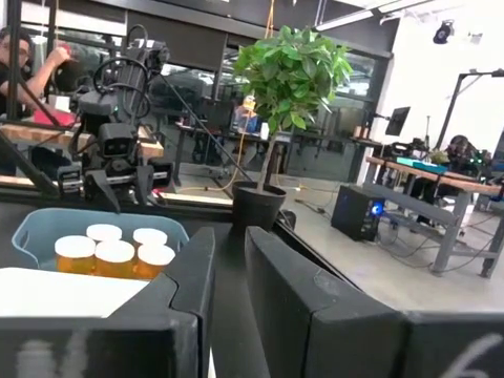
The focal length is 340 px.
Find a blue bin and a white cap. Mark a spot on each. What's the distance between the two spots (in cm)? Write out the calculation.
Blue bin: pixel (50, 224), depth ≈ 46.6 cm
White cap: pixel (74, 247), depth ≈ 39.6 cm
Gap in the image plane ≈ 6.1 cm
Depth gap = 46.6 − 39.6 = 7.0 cm
Distance = √(gap in the image plane² + depth gap²) = √(6.1² + 7.0²) = 9.3 cm
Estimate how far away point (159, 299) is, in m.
0.062
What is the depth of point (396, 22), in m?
4.808
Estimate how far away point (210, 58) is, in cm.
450.9
